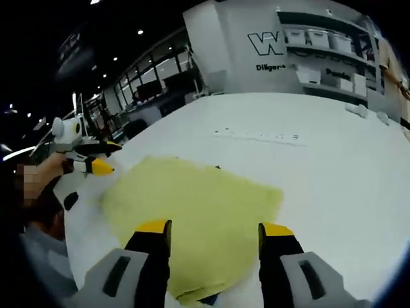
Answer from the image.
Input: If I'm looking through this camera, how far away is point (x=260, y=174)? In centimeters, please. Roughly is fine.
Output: 23
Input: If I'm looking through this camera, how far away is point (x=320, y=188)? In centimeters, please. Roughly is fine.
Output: 17
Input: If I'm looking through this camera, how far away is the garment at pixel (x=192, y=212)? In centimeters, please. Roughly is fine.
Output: 19
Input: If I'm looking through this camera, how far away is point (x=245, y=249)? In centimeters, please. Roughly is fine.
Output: 13
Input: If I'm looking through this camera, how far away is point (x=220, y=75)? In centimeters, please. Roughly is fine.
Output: 182
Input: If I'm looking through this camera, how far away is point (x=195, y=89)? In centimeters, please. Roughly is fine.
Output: 231
